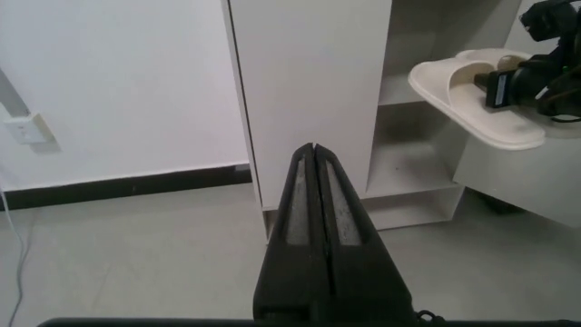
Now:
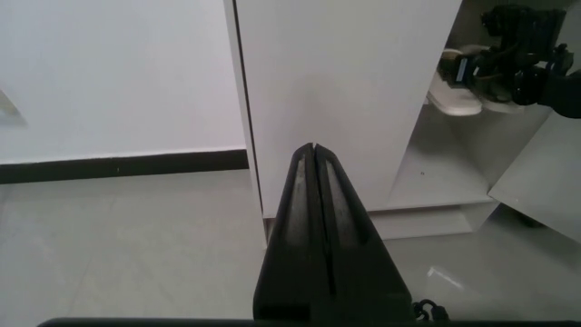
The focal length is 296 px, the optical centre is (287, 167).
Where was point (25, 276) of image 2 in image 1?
[55, 281]
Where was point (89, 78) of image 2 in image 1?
[116, 108]
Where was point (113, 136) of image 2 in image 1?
[132, 158]
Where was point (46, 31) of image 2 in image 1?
[86, 72]
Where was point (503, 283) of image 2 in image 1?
[477, 260]
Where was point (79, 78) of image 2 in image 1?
[108, 108]
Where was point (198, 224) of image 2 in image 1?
[206, 229]
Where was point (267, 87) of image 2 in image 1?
[261, 92]
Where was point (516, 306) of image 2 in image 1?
[490, 277]
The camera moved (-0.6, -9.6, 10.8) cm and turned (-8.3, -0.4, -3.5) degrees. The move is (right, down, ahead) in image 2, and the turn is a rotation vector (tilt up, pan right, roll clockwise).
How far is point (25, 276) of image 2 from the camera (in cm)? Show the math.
Match in image 1: (55, 281)
Lens distortion: small
Without the rotation = (55, 281) rotated by (8.3, 0.4, 3.5) degrees = (63, 220)
Disparity in y = 220 - 276 = -56 px
Pixels from centre = 220 - 167 = 53 px
Depth = (focal length * move down - pixels from centre * move ahead) / disparity = (296 * (-9.6) - 53 * 10.8) / (-56) = (-2841.6 - 572.4) / (-56) = -3414 / (-56) = 61.0 cm
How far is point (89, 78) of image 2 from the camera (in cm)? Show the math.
Match in image 1: (116, 108)
Lens distortion: small
Without the rotation = (116, 108) rotated by (8.3, 0.4, 3.5) degrees = (117, 51)
Disparity in x = 117 - 89 = 28 px
Pixels from centre = 117 - 287 = -170 px
Depth = (focal length * move right - pixels from centre * move ahead) / disparity = (296 * (-0.6) - (-170) * 10.8) / 28 = (-177.6 - (-1836)) / 28 = 1658.4 / 28 = 59.2 cm
